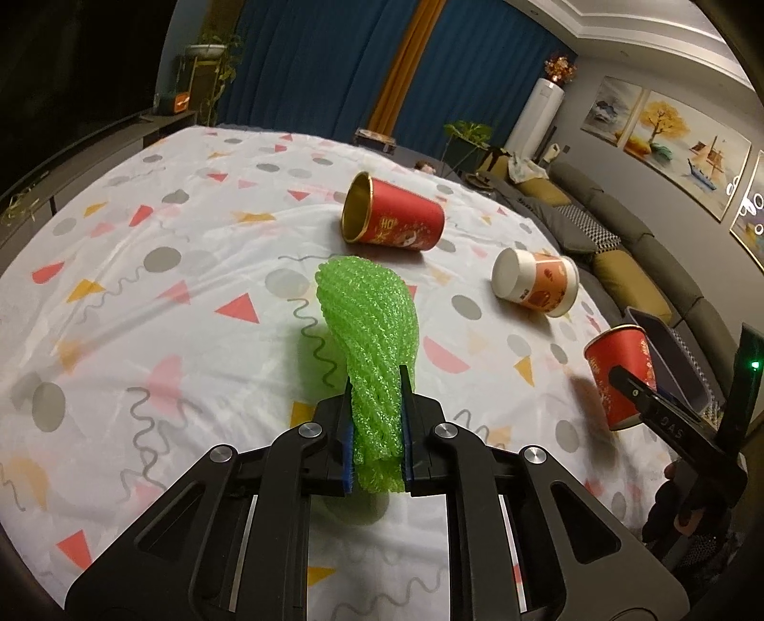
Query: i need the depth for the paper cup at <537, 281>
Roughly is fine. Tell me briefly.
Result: The paper cup at <537, 281> sits 25 cm from the camera.
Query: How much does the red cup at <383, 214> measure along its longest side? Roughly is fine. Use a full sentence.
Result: The actual length of the red cup at <383, 214> is close to 10 cm.
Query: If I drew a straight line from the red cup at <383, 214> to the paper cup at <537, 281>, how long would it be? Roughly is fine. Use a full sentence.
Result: The Euclidean distance from the red cup at <383, 214> to the paper cup at <537, 281> measures 16 cm.
